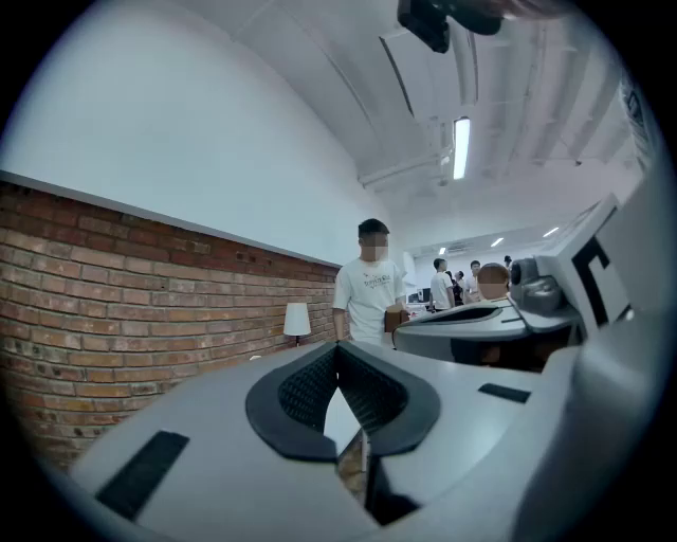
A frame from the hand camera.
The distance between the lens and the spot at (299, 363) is 7.4cm.
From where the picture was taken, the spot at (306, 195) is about 105.4cm away.
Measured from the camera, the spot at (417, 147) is 197.4cm away.
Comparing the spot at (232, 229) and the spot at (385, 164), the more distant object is the spot at (385, 164).
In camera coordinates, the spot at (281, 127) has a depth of 87.5cm.
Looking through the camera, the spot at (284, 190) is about 87.1cm away.
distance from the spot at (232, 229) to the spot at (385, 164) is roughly 269.5cm
